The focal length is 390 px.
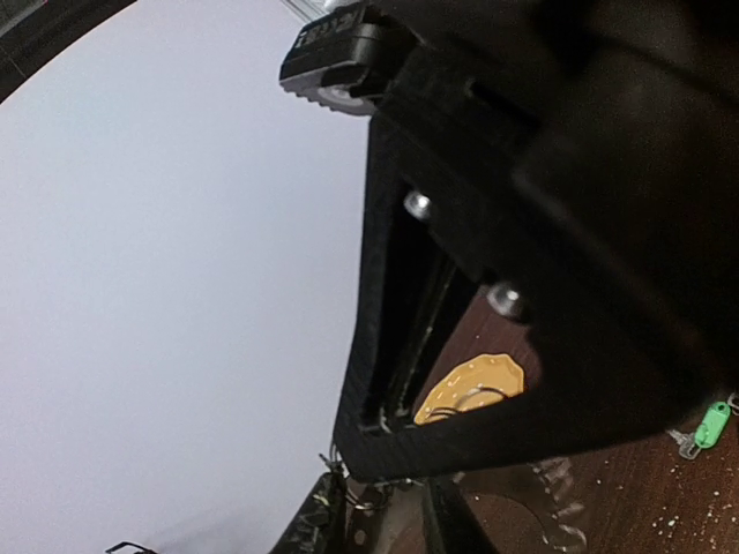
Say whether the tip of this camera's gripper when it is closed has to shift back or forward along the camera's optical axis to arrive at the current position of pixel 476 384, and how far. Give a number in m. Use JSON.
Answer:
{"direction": "forward", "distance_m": 0.455}

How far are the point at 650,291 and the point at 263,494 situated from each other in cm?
67.9

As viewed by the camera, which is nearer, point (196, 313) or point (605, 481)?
point (605, 481)

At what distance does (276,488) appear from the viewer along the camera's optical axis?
0.581 m

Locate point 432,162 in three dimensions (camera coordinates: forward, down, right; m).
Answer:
(0.052, -0.018, 0.007)

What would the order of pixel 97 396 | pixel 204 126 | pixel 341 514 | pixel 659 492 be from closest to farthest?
1. pixel 341 514
2. pixel 659 492
3. pixel 97 396
4. pixel 204 126

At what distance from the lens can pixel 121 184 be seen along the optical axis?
1.730ft

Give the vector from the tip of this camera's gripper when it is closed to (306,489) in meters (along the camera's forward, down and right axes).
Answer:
(0.509, 0.296, -0.129)

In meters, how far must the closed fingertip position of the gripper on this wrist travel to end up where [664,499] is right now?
0.307

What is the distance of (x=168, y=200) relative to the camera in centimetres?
56.1

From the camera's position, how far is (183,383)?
0.544 metres

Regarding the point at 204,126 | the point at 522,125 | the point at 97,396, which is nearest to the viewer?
the point at 522,125

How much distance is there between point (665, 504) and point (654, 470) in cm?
3.8

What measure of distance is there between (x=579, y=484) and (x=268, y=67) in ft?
2.698

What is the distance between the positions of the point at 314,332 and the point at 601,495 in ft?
1.619

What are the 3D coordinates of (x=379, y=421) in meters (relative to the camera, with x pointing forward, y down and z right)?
(0.081, 0.029, 0.000)

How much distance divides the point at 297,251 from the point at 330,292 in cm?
9.2

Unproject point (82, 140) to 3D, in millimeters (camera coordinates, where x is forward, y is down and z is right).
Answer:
(494, -252, -508)

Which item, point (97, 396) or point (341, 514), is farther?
point (97, 396)

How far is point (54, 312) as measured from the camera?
46.3 centimetres

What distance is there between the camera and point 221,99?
610 millimetres

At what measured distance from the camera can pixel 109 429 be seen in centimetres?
48.1

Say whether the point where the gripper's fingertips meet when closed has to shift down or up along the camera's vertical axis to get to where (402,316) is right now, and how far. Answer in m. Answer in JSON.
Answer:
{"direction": "up", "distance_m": 0.047}

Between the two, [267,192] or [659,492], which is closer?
[659,492]

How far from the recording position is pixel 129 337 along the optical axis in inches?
20.35

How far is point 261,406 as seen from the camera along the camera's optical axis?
59.3 cm

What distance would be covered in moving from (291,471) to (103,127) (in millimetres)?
676
